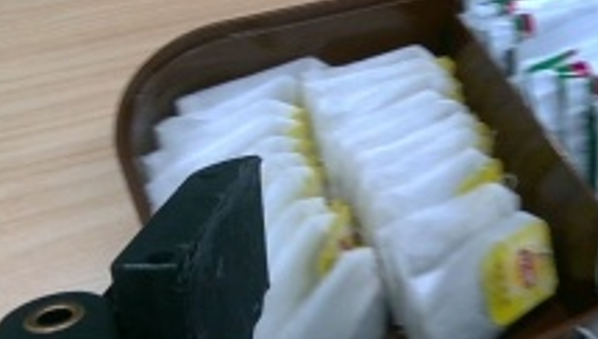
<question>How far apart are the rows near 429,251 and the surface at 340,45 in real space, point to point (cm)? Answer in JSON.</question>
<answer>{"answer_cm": 8.3}</answer>
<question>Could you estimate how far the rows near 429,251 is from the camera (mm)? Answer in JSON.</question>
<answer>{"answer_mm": 182}</answer>
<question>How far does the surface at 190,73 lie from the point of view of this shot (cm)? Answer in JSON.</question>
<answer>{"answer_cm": 20.1}</answer>
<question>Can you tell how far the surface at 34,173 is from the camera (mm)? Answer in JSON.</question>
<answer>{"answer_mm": 241}</answer>
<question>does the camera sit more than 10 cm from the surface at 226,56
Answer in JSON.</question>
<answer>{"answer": true}</answer>
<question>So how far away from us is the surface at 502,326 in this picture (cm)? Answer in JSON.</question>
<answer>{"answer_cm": 18.3}</answer>
